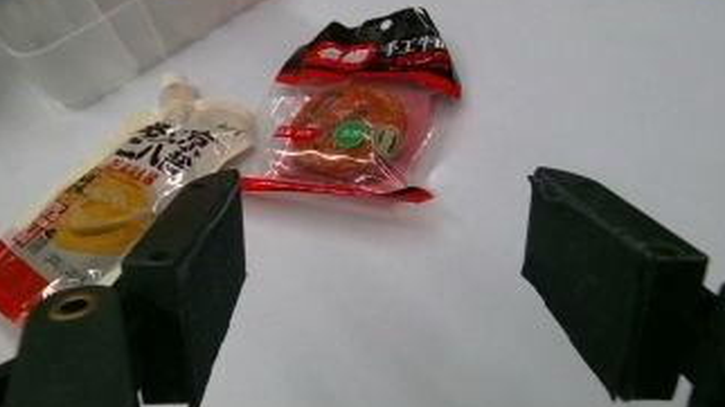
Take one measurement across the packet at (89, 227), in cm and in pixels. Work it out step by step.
Physical size ≈ 15.9 cm
Edge pixels: (2, 313), (217, 102)
Size in pixels = √((217 − 2)² + (313 − 102)²) = 301 px
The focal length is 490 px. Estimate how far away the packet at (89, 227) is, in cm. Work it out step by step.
Distance from the camera = focal length × physical size / size in pixels = 490 × 15.9 / 301 = 25.9 cm
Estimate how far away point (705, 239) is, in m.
0.197
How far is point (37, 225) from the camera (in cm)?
25.5
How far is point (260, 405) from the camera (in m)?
0.185
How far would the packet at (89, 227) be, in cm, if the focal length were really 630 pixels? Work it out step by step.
Distance from the camera = focal length × physical size / size in pixels = 630 × 15.9 / 301 = 33.3 cm
